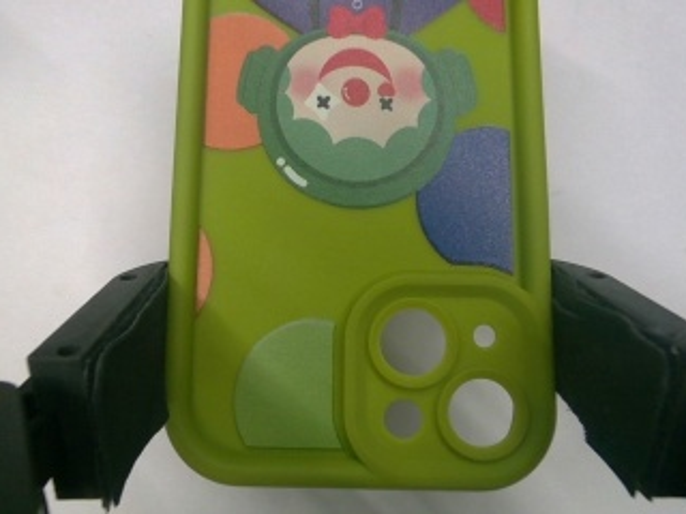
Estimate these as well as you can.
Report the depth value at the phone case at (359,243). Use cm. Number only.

9.0

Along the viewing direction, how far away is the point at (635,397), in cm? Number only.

7.1

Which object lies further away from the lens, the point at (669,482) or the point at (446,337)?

point at (446,337)

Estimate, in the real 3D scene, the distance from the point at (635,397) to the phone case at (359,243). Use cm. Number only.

5.0

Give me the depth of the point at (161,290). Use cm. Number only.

8.4

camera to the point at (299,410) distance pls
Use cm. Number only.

8.6

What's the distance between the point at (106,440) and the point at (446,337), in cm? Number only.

5.9

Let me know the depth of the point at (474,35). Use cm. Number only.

9.4

